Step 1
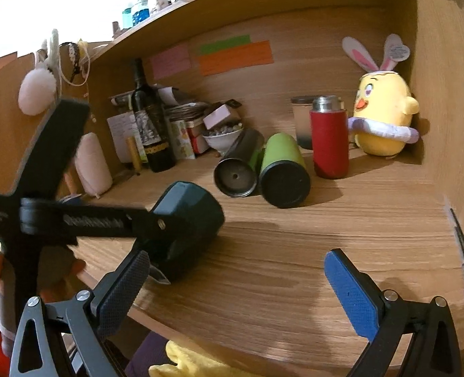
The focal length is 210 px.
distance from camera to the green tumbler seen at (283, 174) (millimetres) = 249
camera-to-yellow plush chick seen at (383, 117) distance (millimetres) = 281
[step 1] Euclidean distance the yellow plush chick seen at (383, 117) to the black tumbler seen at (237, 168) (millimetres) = 277
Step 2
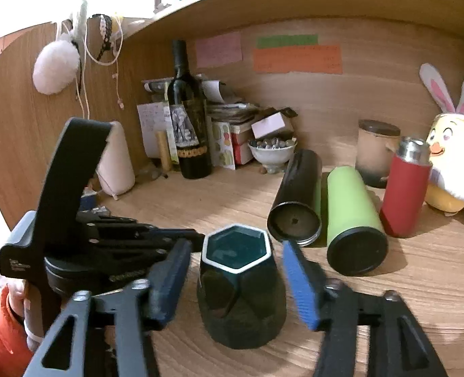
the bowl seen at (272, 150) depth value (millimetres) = 417
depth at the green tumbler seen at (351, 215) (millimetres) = 183
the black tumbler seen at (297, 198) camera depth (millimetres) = 227
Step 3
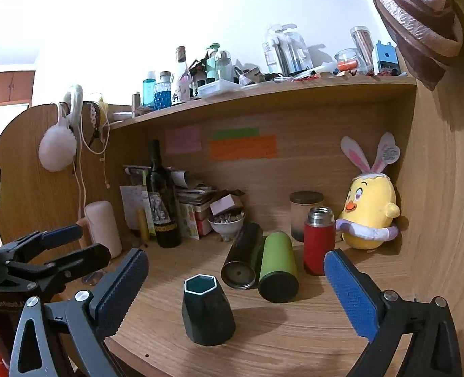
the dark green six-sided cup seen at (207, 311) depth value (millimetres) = 225
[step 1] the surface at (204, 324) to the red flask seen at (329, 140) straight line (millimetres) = 286
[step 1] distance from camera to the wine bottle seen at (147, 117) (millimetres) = 447
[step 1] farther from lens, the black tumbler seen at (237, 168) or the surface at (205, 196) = black tumbler seen at (237, 168)
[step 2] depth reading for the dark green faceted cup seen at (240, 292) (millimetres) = 108
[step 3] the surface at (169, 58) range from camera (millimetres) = 644
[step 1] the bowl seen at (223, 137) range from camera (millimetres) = 501
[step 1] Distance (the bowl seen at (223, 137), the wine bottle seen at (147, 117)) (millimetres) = 191
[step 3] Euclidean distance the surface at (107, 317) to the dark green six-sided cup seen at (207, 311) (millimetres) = 194
